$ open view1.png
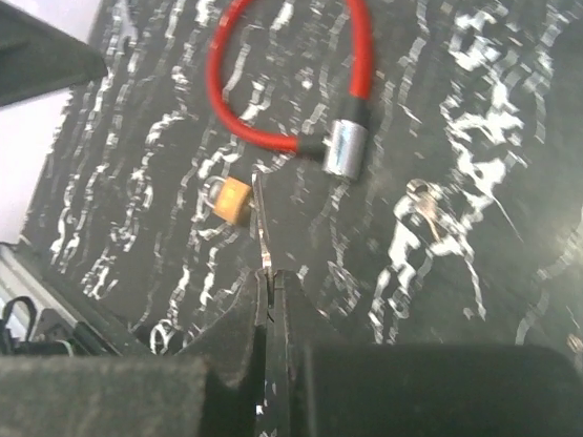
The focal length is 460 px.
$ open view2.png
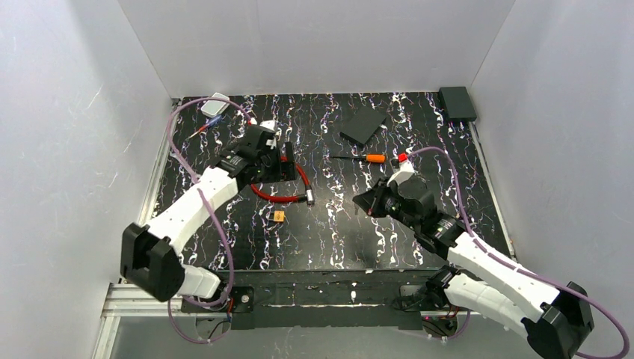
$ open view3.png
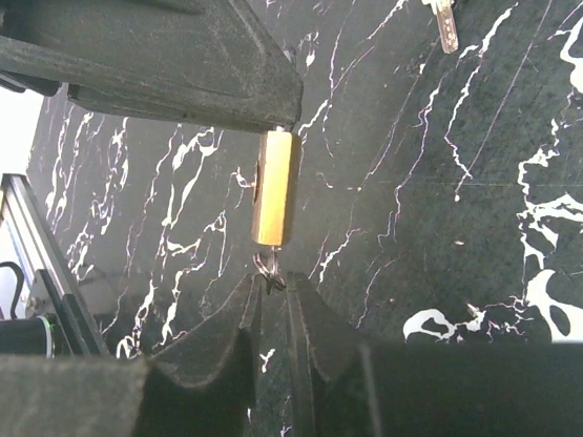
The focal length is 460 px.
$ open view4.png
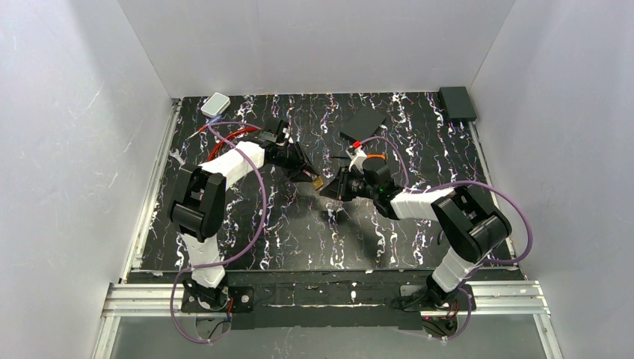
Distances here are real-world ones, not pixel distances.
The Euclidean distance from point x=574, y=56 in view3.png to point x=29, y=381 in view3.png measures 18.2 cm.
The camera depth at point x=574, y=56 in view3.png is 15.6 cm.
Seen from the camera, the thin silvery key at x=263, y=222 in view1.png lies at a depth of 38.4 cm.
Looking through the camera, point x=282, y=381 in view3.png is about 23.9 cm away.
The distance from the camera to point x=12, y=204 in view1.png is 70.8 cm.
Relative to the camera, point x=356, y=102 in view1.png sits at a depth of 33.9 cm.
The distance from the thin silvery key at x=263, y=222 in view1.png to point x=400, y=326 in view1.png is 14.4 cm.
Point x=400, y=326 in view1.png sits 30.0 cm from the camera.
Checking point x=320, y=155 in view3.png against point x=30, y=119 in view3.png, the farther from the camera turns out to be point x=30, y=119 in view3.png.
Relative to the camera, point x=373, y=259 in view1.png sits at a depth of 32.2 cm.
